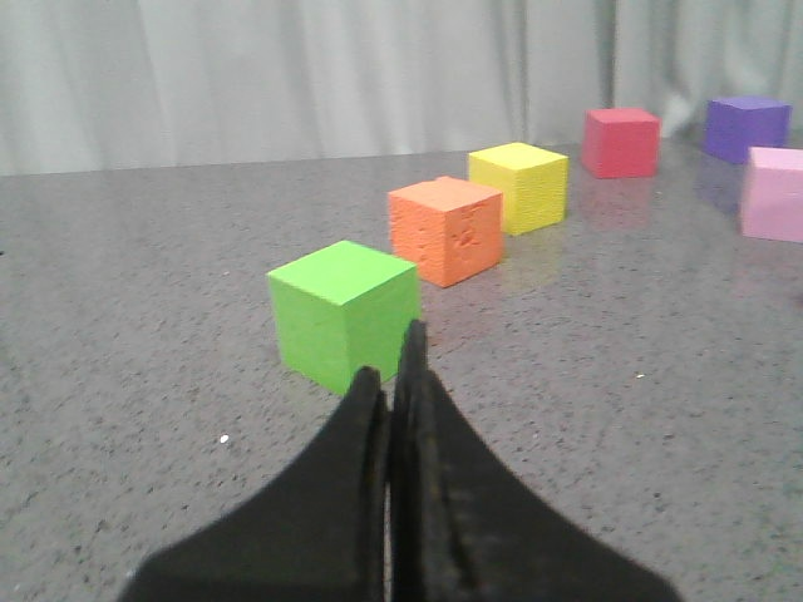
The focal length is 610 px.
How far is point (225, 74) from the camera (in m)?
0.71
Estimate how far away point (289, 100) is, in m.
0.73
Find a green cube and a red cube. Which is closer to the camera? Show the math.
Green cube: pixel (346, 300), depth ≈ 30.5 cm
Red cube: pixel (622, 137), depth ≈ 63.2 cm
Depths: 30.5 < 63.2
Closer: green cube
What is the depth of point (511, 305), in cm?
41.8
